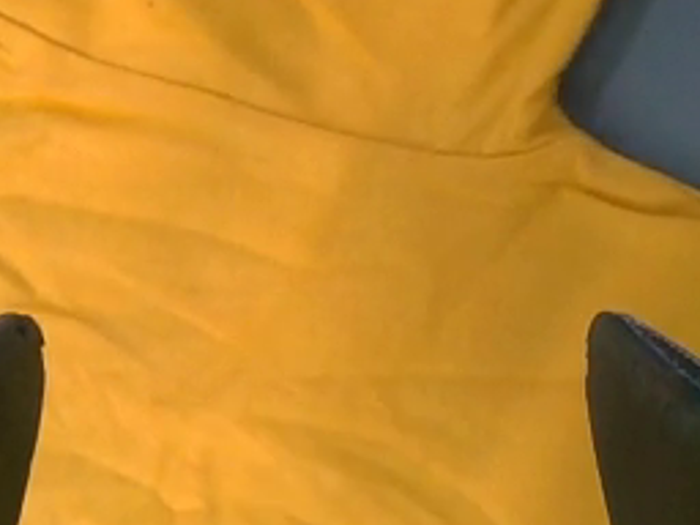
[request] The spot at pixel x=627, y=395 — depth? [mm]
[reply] 131 mm.
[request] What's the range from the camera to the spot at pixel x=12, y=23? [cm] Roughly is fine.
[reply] 24 cm.
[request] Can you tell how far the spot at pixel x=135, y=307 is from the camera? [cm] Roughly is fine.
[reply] 23 cm.
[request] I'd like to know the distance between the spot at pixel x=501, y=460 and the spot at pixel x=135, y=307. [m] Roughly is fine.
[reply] 0.08 m.
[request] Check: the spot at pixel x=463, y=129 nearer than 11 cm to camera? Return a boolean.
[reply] False
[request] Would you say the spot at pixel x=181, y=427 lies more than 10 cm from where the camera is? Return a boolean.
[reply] True
